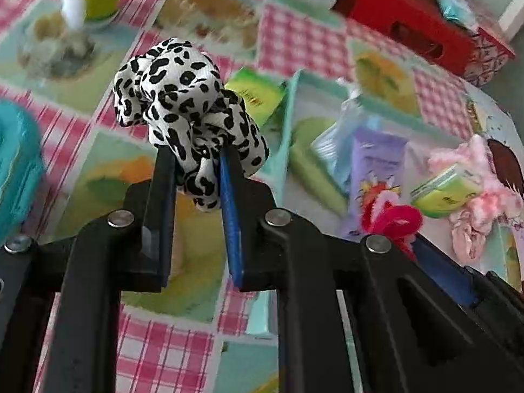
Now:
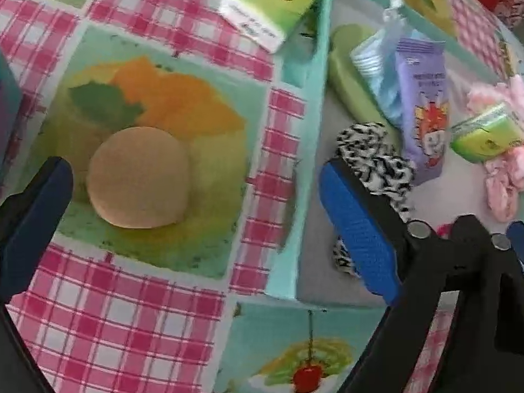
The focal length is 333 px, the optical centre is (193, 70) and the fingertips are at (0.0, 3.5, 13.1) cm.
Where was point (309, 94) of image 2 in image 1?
[275, 179]
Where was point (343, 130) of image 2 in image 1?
[306, 205]
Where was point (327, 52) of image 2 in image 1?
[288, 147]
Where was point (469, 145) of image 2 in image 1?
[427, 204]
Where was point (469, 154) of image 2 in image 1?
[429, 211]
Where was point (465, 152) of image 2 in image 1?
[425, 210]
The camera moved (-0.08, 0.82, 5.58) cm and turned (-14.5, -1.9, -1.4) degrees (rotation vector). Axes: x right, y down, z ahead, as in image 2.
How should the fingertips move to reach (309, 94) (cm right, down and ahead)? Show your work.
Same point in image 1: (275, 179)
Lens distortion: small
With the camera's turn undone = (275, 179) rotated by (14.5, 1.9, 1.4) degrees = (281, 94)
Parallax in x = 281 − 309 = -28 px
Pixels from centre = 281 − 193 = 88 px
Depth = (focal length × move right − pixels from centre × move ahead) ÷ parallax = (333 × (-0.08) − 88 × 5.58) ÷ (-28) = (-26.64 − 491.04) ÷ (-28) = -517.68 ÷ (-28) = 18.5 cm
Right of the camera ≈ 6.8 cm
Down from the camera ≈ 1.4 cm
From the fingertips = (right, down, depth) − fingertips = (6.8, 1.4, 18.5) − (0.0, 3.5, 13.1) = (6.8, -2.1, 5.4) cm
Between the fingers? no
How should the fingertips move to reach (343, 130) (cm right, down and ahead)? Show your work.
Same point in image 1: (306, 205)
Lens distortion: large, but it has little effect on this depth
With the camera's turn undone = (306, 205) rotated by (14.5, 1.9, 1.4) degrees = (308, 118)
Parallax in x = 308 − 343 = -35 px
Pixels from centre = 308 − 193 = 115 px
Depth = (focal length × move right − pixels from centre × move ahead) ÷ parallax = (333 × (-0.08) − 115 × 5.58) ÷ (-35) = (-26.64 − 641.7) ÷ (-35) = -668.34 ÷ (-35) = 19.1 cm
Right of the camera ≈ 9.4 cm
Down from the camera ≈ 3.7 cm
From the fingertips = (right, down, depth) − fingertips = (9.4, 3.7, 19.1) − (0.0, 3.5, 13.1) = (9.4, 0.2, 6.0) cm
Between the fingers? no
